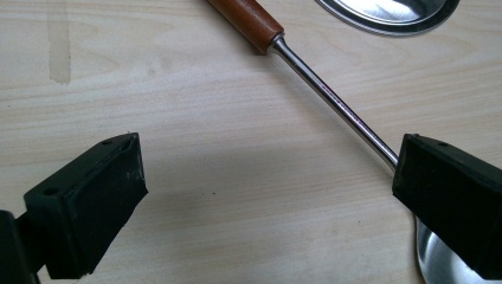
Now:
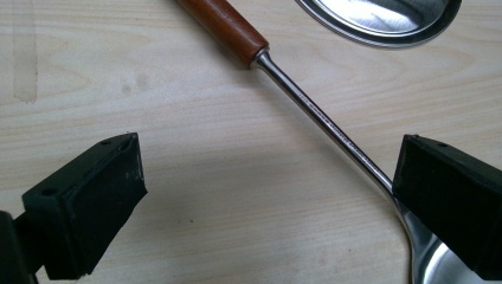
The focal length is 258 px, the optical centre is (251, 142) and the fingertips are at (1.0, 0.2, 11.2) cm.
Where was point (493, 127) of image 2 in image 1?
[492, 111]
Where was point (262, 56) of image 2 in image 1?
[278, 41]
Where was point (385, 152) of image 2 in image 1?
[391, 132]
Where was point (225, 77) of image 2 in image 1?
[242, 62]
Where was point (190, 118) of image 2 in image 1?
[210, 99]
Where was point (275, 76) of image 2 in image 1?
[290, 60]
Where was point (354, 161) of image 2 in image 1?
[364, 139]
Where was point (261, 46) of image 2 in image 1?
[277, 32]
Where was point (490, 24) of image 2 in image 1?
[490, 14]
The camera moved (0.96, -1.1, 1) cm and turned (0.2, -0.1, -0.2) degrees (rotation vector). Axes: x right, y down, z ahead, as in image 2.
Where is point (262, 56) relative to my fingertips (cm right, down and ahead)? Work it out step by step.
In image 1: (278, 41)
Lens distortion: small
Corrected for the turn = (278, 41) rotated by (-0.2, 0.1, 0.2) degrees = (279, 42)
Parallax in x = 279 - 262 = 17 px
Pixels from centre = 279 - 251 = 28 px
Depth = (focal length · move right - pixels from centre · move ahead) / parallax = (258 · 0.96 - 28 · 1) / 17 = (247.68 - 28) / 17 = 219.68 / 17 = 12.9 cm
Right of the camera = (x - centre x) · depth / focal length = (262 - 251) · 12.9 / 258 = 0.6 cm
Down from the camera = (y - centre y) · depth / focal length = (56 - 142) · 12.9 / 258 = -4.3 cm
From the fingertips = (right, down, depth) - fingertips = (0.6, -4.3, 12.9) - (1.0, 0.2, 11.2) = (-0.4, -4.5, 1.7) cm
Is that point where the fingertips would close? no
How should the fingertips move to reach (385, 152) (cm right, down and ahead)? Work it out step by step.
In image 1: (391, 132)
Lens distortion: small
Corrected for the turn = (391, 132) rotated by (-0.2, 0.1, 0.2) degrees = (392, 133)
Parallax in y = 133 - 152 = -19 px
Pixels from centre = 133 - 142 = -9 px
Depth = (focal length · move down - pixels from centre · move ahead) / parallax = (258 · (-1.1) - (-9) · 1) / (-19) = (-283.8 - (-9)) / (-19) = -274.8 / (-19) = 14.5 cm
Right of the camera = (x - centre x) · depth / focal length = (385 - 251) · 14.5 / 258 = 7.5 cm
Down from the camera = (y - centre y) · depth / focal length = (152 - 142) · 14.5 / 258 = 0.6 cm
From the fingertips = (right, down, depth) - fingertips = (7.5, 0.6, 14.5) - (1.0, 0.2, 11.2) = (6.5, 0.4, 3.3) cm
Is that point where the fingertips would close? no
